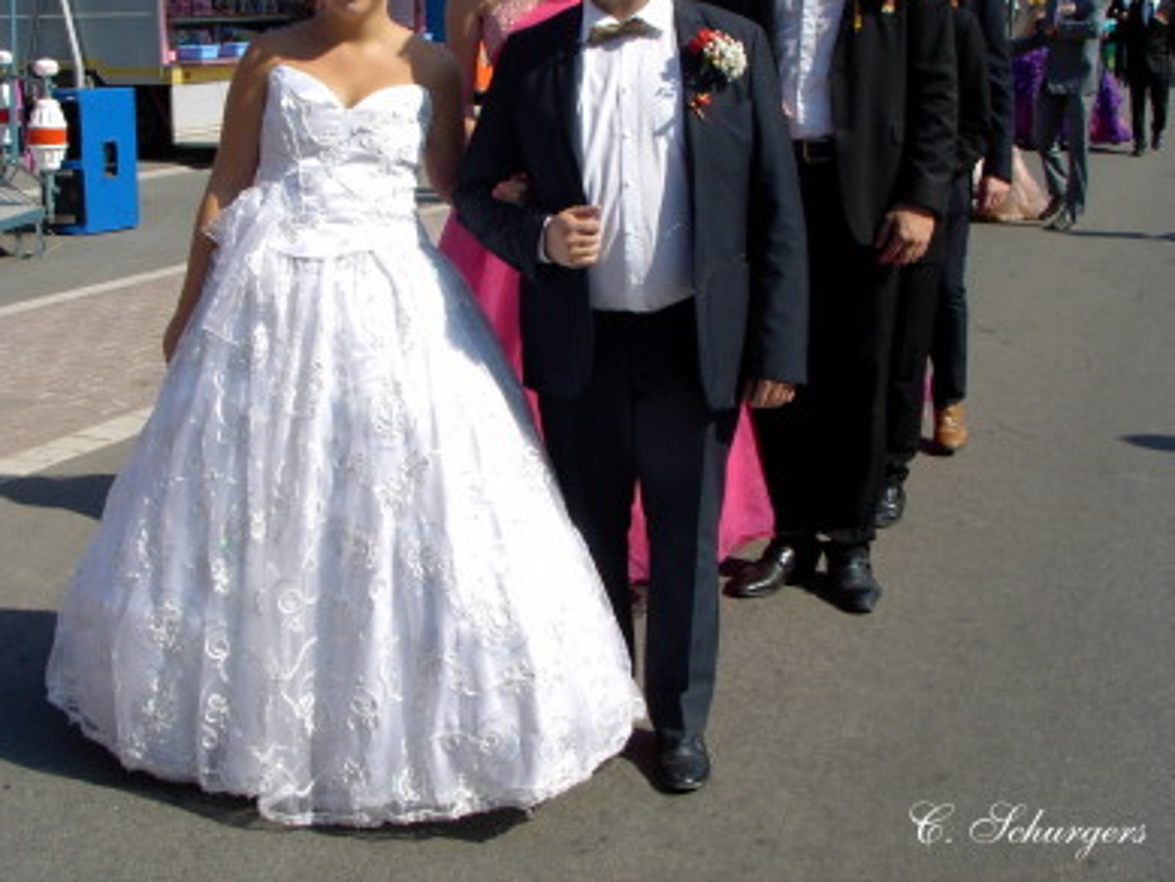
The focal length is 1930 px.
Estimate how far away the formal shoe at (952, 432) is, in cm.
643.9
